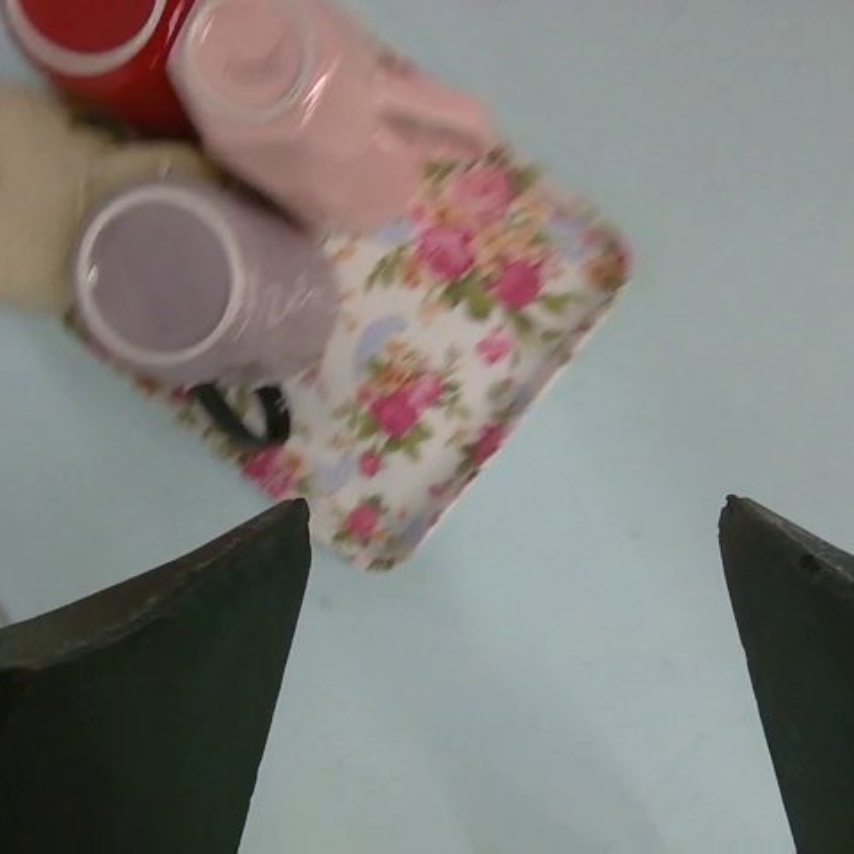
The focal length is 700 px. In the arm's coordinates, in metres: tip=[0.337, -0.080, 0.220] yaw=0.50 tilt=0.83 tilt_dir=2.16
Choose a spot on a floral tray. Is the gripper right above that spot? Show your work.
Floral tray: pixel (472, 298)
Spot straight below the gripper: (560, 442)
Offset right in the image ~ -0.045 m
Offset up in the image ~ 0.075 m
Image right, in the arm's axes = (cos(yaw), sin(yaw)) = (cos(0.50), sin(0.50)) = (0.878, 0.479)
Image up, in the arm's axes = (-sin(yaw), cos(yaw)) = (-0.479, 0.878)
Move = offset right * image right + offset up * image up = -0.045 * (0.878, 0.479) + 0.075 * (-0.479, 0.878) = (-0.075, 0.044) m
Goal = tip + move = (0.337, -0.080) + (-0.075, 0.044) = (0.262, -0.036) m
Distance to move = sqrt((-0.075)**2 + 0.044**2) = 0.087 m
Lined up (within 0.02 m)? 0.087 >= 0.02, so no
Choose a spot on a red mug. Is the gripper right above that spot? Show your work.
Red mug: pixel (100, 48)
Spot straight below the gripper: (560, 442)
Offset right in the image ~ -0.177 m
Offset up in the image ~ 0.163 m
Image right, in the arm's axes = (cos(yaw), sin(yaw)) = (cos(0.50), sin(0.50)) = (0.878, 0.479)
Image up, in the arm's axes = (-sin(yaw), cos(yaw)) = (-0.479, 0.878)
Move = offset right * image right + offset up * image up = -0.177 * (0.878, 0.479) + 0.163 * (-0.479, 0.878) = (-0.233, 0.058) m
Goal = tip + move = (0.337, -0.080) + (-0.233, 0.058) = (0.104, -0.022) m
Distance to move = sqrt((-0.233)**2 + 0.058**2) = 0.240 m
Lined up (within 0.02 m)? 0.240 >= 0.02, so no
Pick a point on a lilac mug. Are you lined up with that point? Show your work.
Lilac mug: pixel (203, 292)
Spot straight below the gripper: (560, 442)
Offset right in the image ~ -0.138 m
Offset up in the image ~ 0.066 m
Image right, in the arm's axes = (cos(yaw), sin(yaw)) = (cos(0.50), sin(0.50)) = (0.878, 0.479)
Image up, in the arm's axes = (-sin(yaw), cos(yaw)) = (-0.479, 0.878)
Move = offset right * image right + offset up * image up = -0.138 * (0.878, 0.479) + 0.066 * (-0.479, 0.878) = (-0.153, -0.008) m
Goal = tip + move = (0.337, -0.080) + (-0.153, -0.008) = (0.184, -0.088) m
Distance to move = sqrt((-0.153)**2 + (-0.008)**2) = 0.153 m
Lined up (within 0.02 m)? 0.153 >= 0.02, so no
